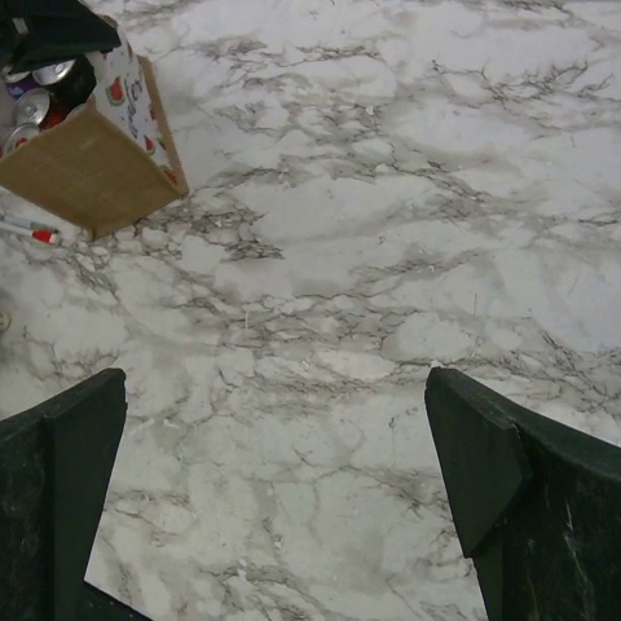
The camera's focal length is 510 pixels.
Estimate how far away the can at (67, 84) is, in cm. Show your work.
Real span ≈ 4.4 cm
Endpoints: (49, 90), (95, 76)
Span in the image = sqrt((95 - 49)^2 + (90 - 76)^2) = 48 px
Depth = focal length * real span / span in the image = 510 * 4.4 / 48 = 46.8 cm
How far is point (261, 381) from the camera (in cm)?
50.8
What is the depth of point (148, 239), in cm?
59.6
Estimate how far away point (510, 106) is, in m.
0.500
